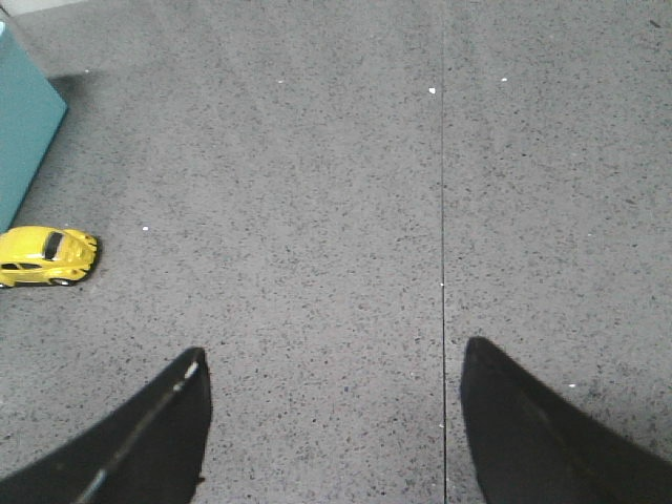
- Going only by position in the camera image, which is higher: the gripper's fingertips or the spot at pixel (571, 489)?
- the gripper's fingertips
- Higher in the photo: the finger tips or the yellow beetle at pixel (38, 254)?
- the yellow beetle at pixel (38, 254)
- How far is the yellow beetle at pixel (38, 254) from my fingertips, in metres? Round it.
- 0.39 metres
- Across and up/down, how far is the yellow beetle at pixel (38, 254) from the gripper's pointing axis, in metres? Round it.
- left: 0.24 metres, down: 0.09 metres
